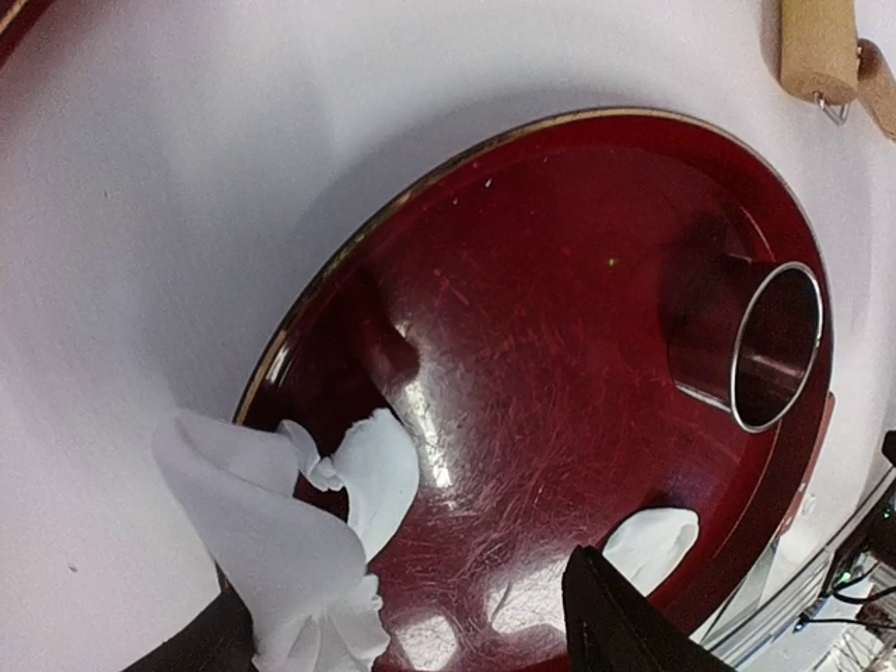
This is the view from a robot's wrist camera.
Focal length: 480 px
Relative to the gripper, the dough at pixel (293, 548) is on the left.
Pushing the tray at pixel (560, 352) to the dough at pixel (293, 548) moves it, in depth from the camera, closer
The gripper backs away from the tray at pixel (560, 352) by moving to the left.
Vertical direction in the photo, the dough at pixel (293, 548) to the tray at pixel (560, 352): up.
